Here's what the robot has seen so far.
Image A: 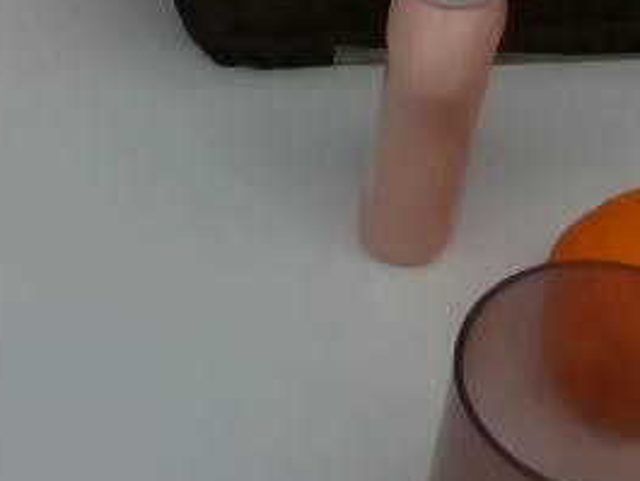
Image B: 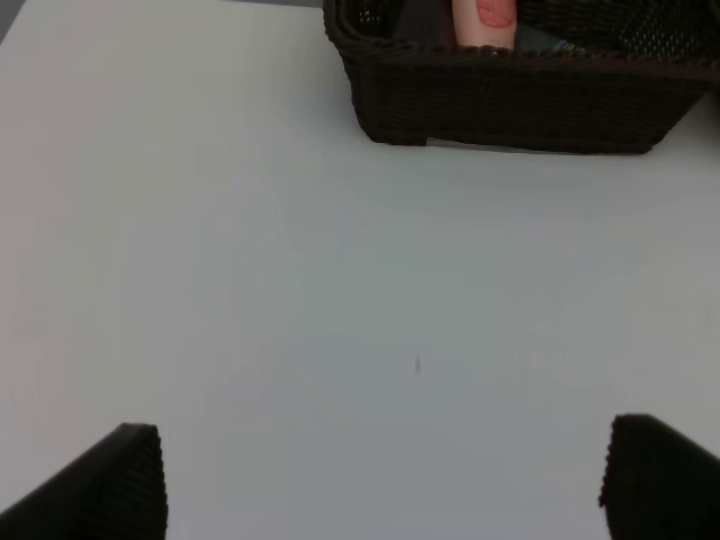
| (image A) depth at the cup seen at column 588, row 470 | 0.39 m |
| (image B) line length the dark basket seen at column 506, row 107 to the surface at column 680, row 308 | 0.18 m |
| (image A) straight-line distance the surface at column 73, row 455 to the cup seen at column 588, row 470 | 0.15 m |
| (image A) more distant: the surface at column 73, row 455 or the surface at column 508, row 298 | the surface at column 73, row 455 |
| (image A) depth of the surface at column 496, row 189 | 0.52 m |
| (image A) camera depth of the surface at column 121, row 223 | 0.50 m |
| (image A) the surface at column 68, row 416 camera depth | 0.44 m |
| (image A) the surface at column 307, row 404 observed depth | 0.45 m |
